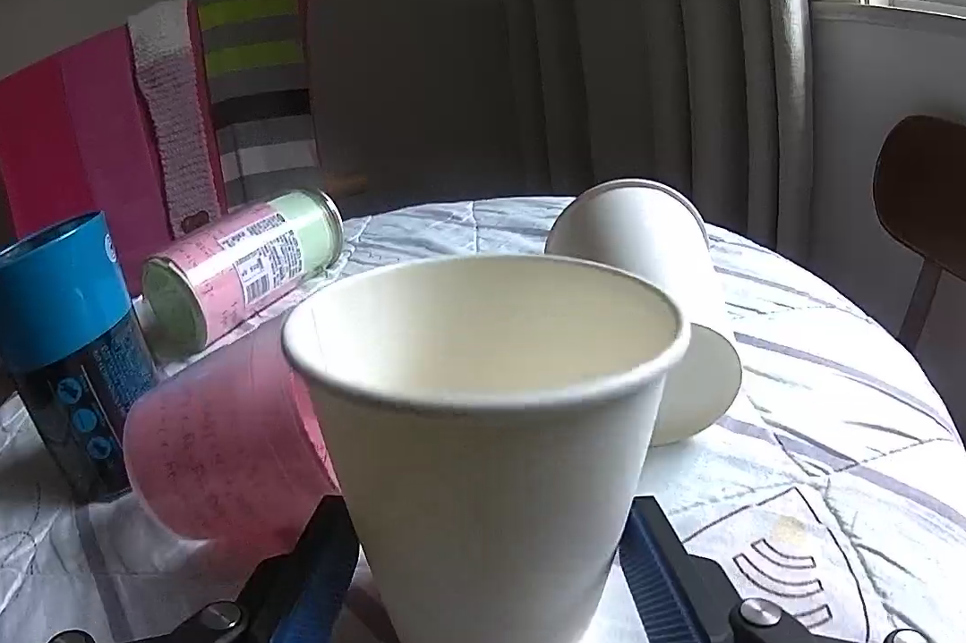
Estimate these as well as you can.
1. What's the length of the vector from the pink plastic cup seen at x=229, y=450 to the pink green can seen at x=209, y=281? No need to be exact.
18 cm
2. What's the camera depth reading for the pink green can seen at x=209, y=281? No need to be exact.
28 cm
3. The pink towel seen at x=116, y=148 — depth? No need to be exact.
83 cm
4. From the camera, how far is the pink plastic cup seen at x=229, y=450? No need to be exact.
14 cm
